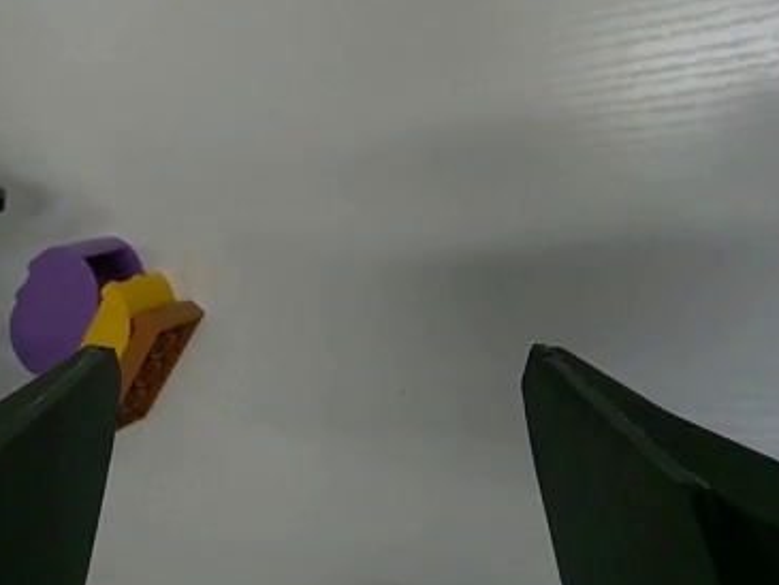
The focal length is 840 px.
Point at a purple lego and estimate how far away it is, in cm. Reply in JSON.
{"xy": [67, 276], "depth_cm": 34.5}
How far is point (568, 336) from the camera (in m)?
0.286
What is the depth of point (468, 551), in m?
0.315
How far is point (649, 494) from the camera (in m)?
0.093
